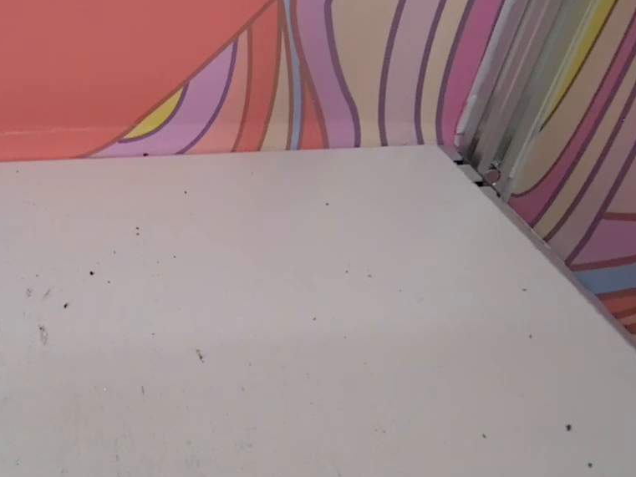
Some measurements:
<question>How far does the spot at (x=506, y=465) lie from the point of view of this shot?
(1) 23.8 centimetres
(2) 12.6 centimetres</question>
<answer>(1)</answer>
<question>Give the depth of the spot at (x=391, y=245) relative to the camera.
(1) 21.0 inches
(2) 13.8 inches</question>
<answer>(2)</answer>
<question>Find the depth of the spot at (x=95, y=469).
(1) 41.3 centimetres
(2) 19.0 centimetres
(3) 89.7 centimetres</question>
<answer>(2)</answer>
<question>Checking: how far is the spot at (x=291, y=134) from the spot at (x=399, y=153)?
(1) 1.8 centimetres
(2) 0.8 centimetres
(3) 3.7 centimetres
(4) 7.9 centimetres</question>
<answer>(4)</answer>
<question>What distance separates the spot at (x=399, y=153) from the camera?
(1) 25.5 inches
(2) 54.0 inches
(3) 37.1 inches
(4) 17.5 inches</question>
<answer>(4)</answer>
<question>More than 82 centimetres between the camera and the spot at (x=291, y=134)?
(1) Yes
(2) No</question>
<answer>(2)</answer>
